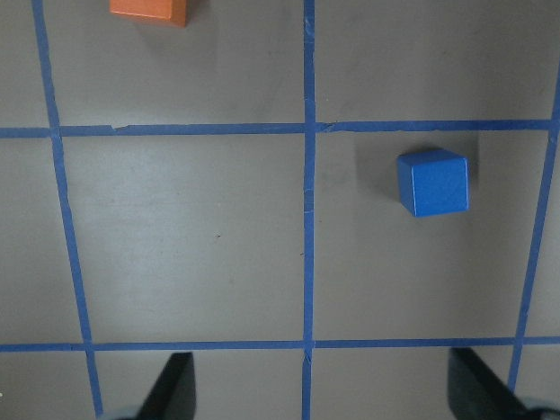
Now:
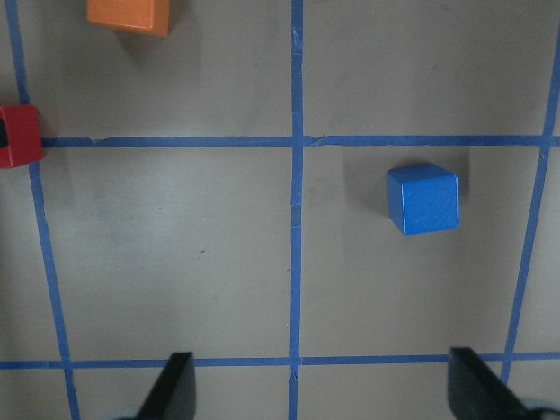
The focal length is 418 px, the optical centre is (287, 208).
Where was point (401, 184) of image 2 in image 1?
[411, 169]
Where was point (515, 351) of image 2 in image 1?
[526, 335]
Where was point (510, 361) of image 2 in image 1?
[520, 346]
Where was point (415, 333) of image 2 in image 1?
[427, 316]
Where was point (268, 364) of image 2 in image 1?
[282, 347]
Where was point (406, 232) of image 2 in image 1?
[416, 214]
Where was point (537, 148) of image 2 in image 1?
[545, 132]
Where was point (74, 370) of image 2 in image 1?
[95, 352]
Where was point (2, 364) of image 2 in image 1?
[26, 346]
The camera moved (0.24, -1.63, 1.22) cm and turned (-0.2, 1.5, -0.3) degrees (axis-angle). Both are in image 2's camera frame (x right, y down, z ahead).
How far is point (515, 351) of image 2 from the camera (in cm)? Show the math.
In image 1: (526, 335)
Lens distortion: small
With the camera's turn undone = (526, 335) rotated by (0.2, -1.5, 0.3) degrees = (511, 333)
Shift in y = 333 - 351 = -18 px
Pixels from centre = 333 - 208 = 125 px
Depth = (focal length * move down - pixels from centre * move ahead) / shift = (418 * (-1.63) - 125 * 1.22) / (-18) = (-681.34 - 152.5) / (-18) = -833.84 / (-18) = 46.3 cm
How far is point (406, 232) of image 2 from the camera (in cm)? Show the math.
In image 1: (416, 214)
Lens distortion: small
With the camera's turn undone = (416, 214) rotated by (0.2, -1.5, 0.3) degrees = (404, 213)
Shift in y = 213 - 232 = -19 px
Pixels from centre = 213 - 208 = 5 px
Depth = (focal length * move down - pixels from centre * move ahead) / shift = (418 * (-1.63) - 5 * 1.22) / (-19) = (-681.34 - 6.1) / (-19) = -687.44 / (-19) = 36.2 cm
